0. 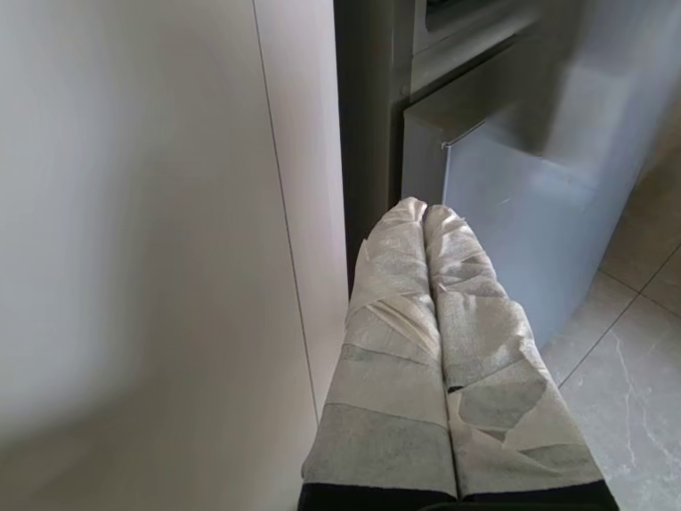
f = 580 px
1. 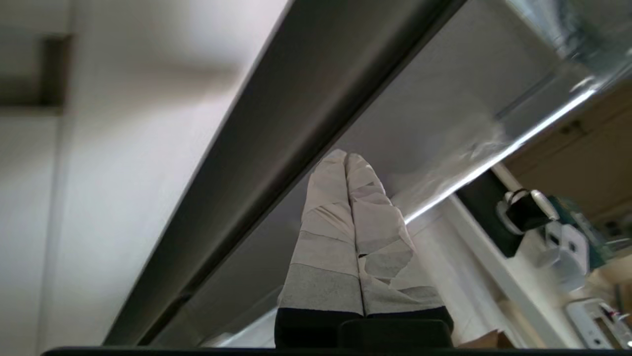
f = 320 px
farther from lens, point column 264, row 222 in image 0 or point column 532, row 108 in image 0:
point column 532, row 108 in image 0
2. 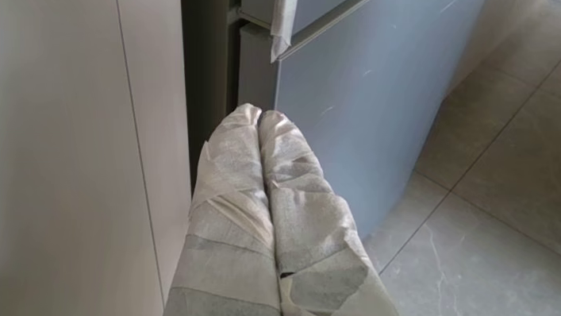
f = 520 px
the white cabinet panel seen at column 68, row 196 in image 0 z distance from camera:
29.8 cm
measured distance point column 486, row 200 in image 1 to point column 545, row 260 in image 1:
21.1 cm
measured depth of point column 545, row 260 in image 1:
81.8 cm
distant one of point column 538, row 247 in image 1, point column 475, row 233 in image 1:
point column 538, row 247 in image 1
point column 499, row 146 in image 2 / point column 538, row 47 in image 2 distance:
48.7 cm
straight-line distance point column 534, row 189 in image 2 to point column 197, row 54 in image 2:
114.4 cm
